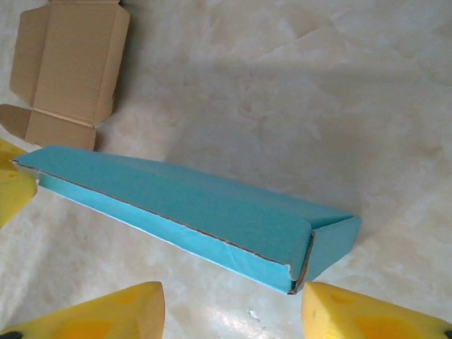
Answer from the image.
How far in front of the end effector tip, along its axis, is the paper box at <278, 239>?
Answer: Approx. 4.1 cm.
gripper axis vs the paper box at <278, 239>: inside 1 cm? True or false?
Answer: false
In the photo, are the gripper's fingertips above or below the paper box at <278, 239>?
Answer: Below.
